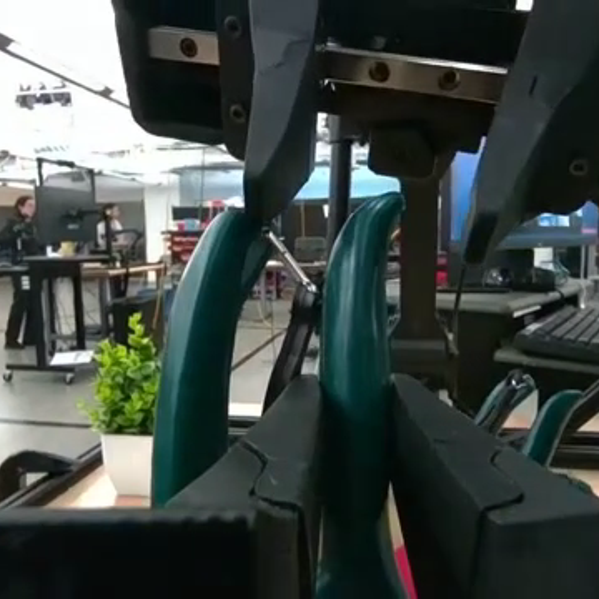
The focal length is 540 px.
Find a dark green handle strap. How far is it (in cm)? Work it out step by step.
Location: (232, 250)
Endpoints: (165, 351), (230, 365)
Span in the image = √((230 − 165)² + (365 − 351)²) = 66 px
Actual span ≈ 1.2 cm
Distance from the camera = focal length × actual span ÷ span in the image = 540 × 1.2 ÷ 66 = 9.8 cm
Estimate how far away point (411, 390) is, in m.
0.10
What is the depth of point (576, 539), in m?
0.04
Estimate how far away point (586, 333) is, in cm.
91.5
